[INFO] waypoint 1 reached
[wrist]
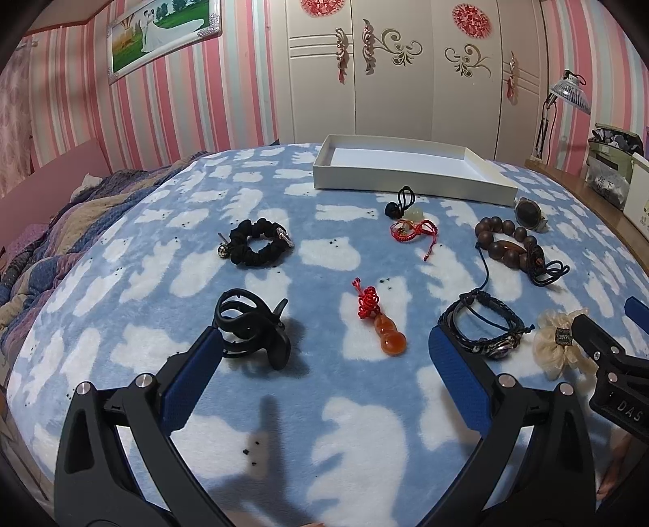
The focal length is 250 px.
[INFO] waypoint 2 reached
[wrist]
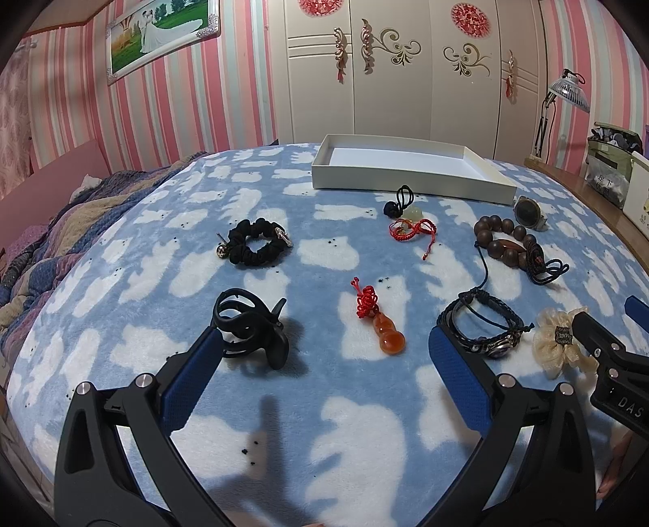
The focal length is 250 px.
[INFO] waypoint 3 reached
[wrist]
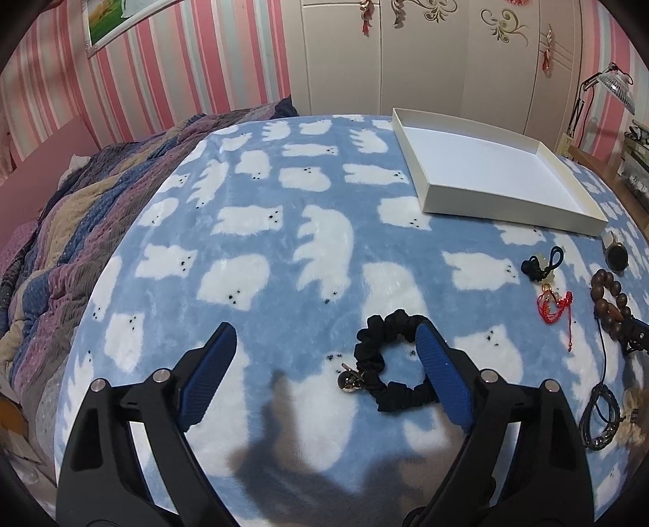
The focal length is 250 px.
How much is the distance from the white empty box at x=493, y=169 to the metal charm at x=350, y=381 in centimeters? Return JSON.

{"estimate_cm": 35.0}

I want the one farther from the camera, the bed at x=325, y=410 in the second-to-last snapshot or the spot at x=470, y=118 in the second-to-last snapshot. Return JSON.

{"estimate": "spot at x=470, y=118 in the second-to-last snapshot"}

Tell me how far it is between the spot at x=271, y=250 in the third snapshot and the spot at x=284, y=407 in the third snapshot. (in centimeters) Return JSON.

{"estimate_cm": 12.4}

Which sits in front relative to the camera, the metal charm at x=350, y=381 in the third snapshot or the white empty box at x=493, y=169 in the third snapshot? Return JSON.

{"estimate": "metal charm"}

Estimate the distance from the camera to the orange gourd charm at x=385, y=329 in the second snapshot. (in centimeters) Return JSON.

{"estimate_cm": 15.9}

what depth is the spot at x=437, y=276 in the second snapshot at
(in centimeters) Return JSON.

{"estimate_cm": 20.2}

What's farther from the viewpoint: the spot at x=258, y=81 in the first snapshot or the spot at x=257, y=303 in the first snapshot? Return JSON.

{"estimate": "spot at x=258, y=81 in the first snapshot"}

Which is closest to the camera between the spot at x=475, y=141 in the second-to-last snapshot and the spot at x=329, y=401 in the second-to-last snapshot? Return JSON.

{"estimate": "spot at x=329, y=401 in the second-to-last snapshot"}

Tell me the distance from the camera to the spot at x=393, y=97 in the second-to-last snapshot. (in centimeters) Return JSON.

{"estimate_cm": 100.0}

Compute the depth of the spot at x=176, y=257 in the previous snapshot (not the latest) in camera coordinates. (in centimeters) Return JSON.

{"estimate_cm": 23.5}

